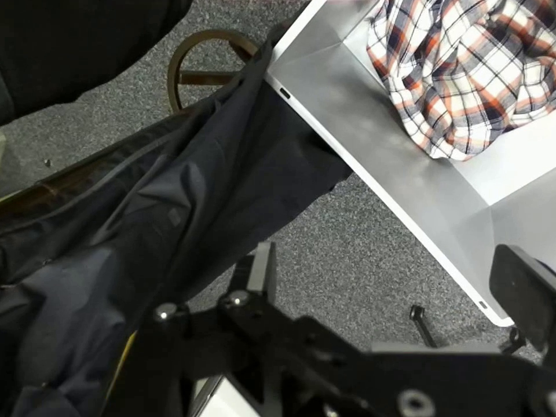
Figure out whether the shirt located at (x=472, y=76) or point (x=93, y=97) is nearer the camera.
The shirt located at (x=472, y=76) is in front.
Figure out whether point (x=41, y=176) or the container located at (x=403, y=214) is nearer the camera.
The container located at (x=403, y=214) is in front.
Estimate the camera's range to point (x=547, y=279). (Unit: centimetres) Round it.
Depth: 12 cm.
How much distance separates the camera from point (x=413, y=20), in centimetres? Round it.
Maybe 71 cm.
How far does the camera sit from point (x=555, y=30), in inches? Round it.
Its depth is about 27 in.
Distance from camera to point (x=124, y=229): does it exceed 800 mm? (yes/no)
no
